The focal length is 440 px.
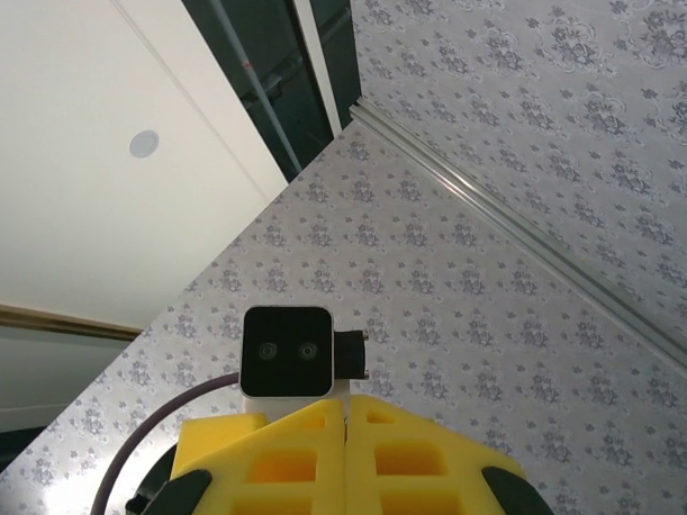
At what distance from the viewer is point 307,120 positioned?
307.7 cm

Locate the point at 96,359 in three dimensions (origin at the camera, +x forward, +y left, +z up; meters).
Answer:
(2.691, 1.531, -0.630)

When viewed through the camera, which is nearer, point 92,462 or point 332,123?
point 92,462

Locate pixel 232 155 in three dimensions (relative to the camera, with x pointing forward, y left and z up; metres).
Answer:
(2.424, 0.617, 0.565)

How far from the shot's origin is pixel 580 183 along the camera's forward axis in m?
0.57

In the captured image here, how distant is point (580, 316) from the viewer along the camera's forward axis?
2.387 feet

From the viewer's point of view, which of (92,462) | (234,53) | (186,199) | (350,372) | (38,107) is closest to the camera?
(350,372)

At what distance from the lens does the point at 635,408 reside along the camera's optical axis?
0.68 m

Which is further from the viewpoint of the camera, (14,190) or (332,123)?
(332,123)

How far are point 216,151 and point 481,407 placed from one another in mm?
1999

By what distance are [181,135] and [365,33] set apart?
160.4 centimetres

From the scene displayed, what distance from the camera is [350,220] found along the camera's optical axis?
821 millimetres

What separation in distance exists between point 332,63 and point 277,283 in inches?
95.35

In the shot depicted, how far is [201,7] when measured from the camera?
6.141 feet

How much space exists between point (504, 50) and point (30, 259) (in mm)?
2077

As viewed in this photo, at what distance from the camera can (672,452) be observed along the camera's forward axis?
2.165ft

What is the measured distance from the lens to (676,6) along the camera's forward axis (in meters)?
0.33

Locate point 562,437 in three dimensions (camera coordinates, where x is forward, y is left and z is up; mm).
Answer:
(683, -342, -281)

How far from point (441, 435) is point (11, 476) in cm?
98.3

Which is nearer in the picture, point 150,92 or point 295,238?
point 295,238

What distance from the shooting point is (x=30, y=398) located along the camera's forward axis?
2.48 meters

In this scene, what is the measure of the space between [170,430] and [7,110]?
50.99 inches

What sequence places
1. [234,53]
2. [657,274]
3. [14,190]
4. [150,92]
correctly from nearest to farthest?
[657,274] → [14,190] → [150,92] → [234,53]
